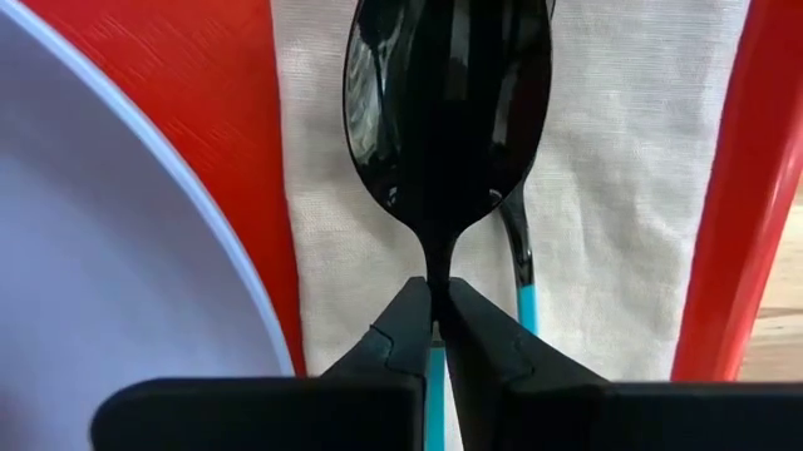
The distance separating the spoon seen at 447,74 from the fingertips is 6 centimeters.
